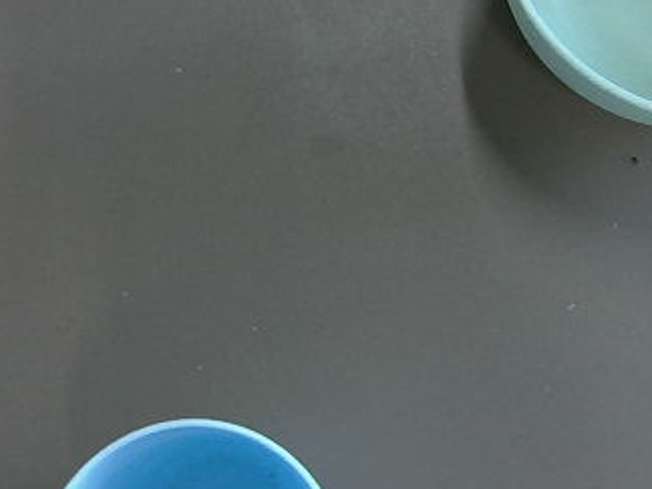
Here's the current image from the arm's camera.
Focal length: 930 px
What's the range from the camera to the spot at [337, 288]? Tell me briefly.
Close to 331 mm.
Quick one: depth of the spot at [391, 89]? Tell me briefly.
About 343 mm from the camera.
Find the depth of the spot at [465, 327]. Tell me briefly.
Close to 329 mm.
